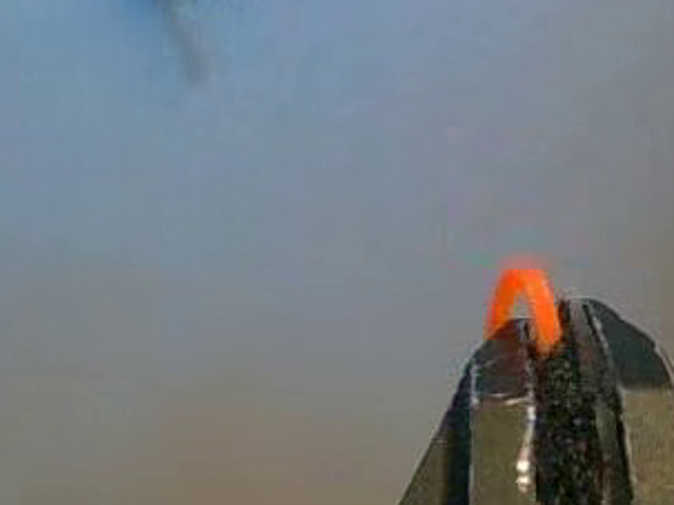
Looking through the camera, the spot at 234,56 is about 37.0 cm away.
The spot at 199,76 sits 36.4 cm from the camera.
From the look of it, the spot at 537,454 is 7.7 cm from the camera.
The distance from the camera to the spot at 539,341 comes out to 9.3 cm.
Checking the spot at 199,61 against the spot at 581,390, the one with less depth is the spot at 581,390.
